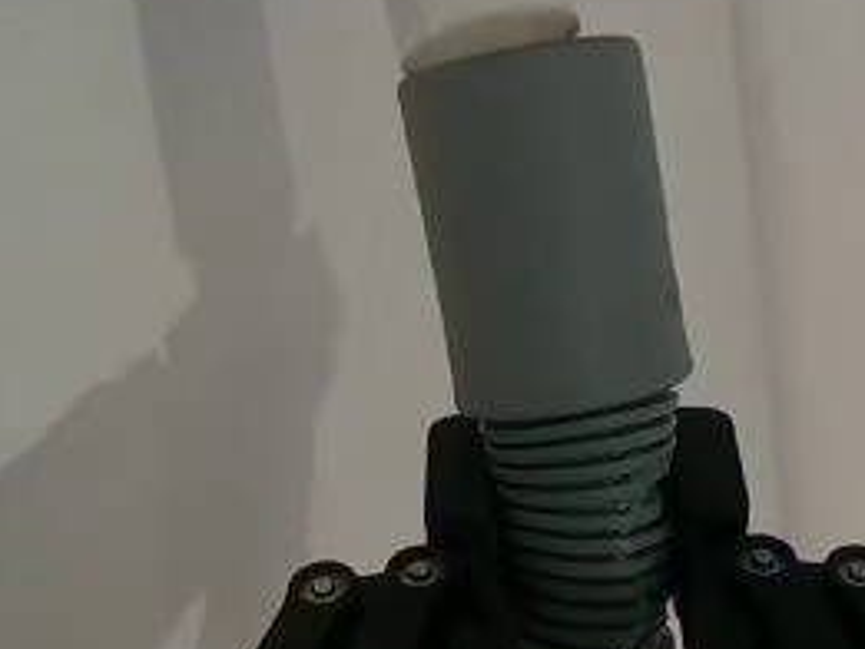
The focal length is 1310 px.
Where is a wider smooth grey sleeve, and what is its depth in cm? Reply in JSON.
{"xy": [535, 140], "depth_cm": 15.1}
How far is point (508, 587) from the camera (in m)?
0.16
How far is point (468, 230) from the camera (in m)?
0.15
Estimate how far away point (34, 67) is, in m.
0.17
